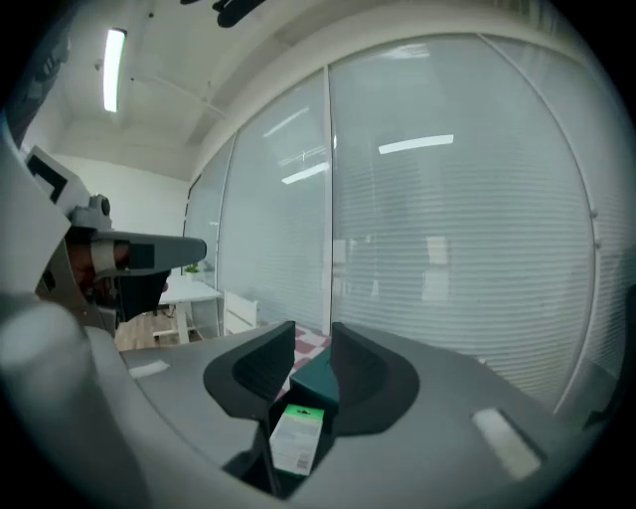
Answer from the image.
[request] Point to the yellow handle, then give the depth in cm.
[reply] This photo doesn't show any yellow handle.
